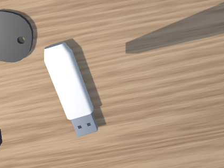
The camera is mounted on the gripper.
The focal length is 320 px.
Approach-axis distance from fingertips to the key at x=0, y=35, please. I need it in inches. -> 2.3 in
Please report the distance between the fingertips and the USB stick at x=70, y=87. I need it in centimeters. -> 6.0 cm
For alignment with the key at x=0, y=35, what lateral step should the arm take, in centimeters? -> 6.3 cm left
